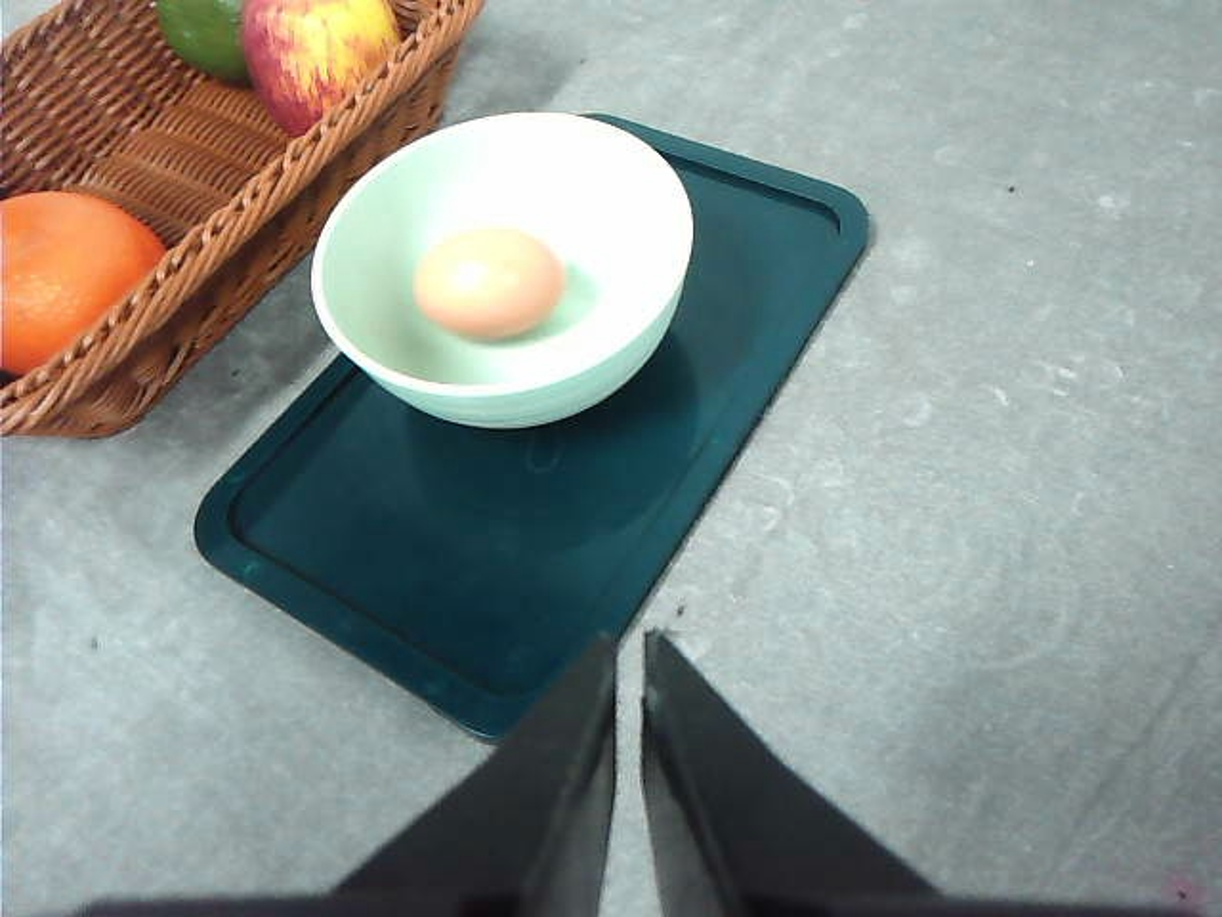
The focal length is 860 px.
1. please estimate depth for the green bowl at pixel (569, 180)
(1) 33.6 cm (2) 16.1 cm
1
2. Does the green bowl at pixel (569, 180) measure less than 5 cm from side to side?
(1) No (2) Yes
1
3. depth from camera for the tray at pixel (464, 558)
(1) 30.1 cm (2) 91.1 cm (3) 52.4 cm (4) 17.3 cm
1
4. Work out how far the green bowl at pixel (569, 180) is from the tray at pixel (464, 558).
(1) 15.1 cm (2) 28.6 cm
1
